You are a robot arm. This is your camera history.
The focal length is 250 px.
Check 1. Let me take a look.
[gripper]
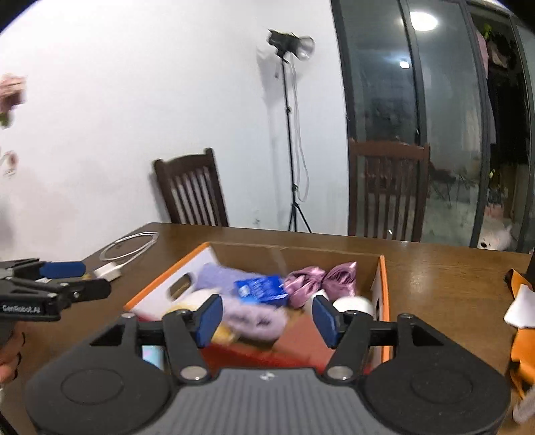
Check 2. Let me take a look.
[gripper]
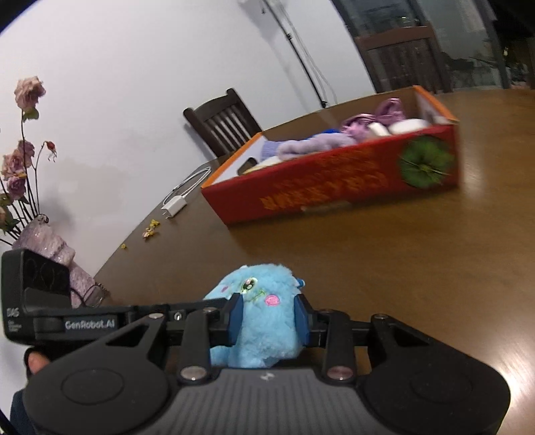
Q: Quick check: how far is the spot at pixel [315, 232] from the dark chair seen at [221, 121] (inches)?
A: 37.0 in
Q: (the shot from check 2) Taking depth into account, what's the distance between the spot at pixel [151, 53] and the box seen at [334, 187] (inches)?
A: 41.1 in
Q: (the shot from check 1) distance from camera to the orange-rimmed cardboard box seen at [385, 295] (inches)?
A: 10.7 in
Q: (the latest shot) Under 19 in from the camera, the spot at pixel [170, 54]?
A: Nope
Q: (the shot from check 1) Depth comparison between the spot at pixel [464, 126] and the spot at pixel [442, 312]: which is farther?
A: The spot at pixel [464, 126]
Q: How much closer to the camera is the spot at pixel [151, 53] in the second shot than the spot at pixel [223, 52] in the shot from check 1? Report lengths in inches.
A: 16.0 in
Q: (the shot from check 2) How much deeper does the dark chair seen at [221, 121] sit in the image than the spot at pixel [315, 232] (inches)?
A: 29.0 in
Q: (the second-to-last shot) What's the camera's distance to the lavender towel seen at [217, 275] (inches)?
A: 15.7 in
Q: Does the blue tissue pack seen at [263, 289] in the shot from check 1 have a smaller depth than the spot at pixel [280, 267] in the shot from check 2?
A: Nope
